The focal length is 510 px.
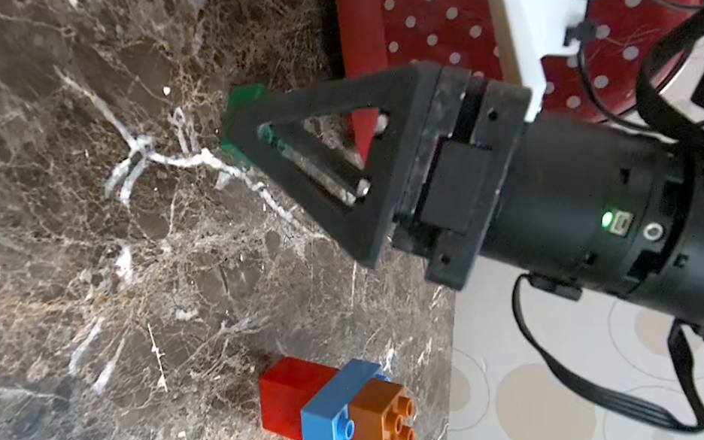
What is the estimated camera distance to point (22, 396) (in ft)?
0.52

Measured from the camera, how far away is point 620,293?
207mm

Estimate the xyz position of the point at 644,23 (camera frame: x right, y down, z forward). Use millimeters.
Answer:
(138, -91, 295)

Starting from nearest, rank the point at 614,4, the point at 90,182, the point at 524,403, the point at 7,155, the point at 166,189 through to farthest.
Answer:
the point at 7,155 < the point at 90,182 < the point at 166,189 < the point at 614,4 < the point at 524,403

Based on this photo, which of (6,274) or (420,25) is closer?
(6,274)

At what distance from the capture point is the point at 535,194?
195 millimetres

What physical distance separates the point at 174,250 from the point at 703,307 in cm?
19.8

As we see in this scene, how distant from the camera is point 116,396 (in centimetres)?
19.9

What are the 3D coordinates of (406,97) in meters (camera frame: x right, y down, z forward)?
(0.015, -0.037, 0.174)

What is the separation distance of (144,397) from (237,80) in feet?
0.53

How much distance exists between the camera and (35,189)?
0.533ft

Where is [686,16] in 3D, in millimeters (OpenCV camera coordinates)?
(153, -91, 292)

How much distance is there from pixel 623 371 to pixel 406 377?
28.6 centimetres

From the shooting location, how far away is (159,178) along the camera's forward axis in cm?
21.8

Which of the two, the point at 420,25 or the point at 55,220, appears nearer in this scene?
the point at 55,220

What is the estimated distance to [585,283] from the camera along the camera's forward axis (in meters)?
0.21

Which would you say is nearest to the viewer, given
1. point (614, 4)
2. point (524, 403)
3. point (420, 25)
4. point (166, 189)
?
point (166, 189)

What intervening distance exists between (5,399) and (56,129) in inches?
3.69

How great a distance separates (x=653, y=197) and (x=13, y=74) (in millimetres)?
218

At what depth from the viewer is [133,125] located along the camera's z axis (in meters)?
0.20

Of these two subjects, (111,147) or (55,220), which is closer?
(55,220)

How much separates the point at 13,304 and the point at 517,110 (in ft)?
0.58

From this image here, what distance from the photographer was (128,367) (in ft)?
0.67
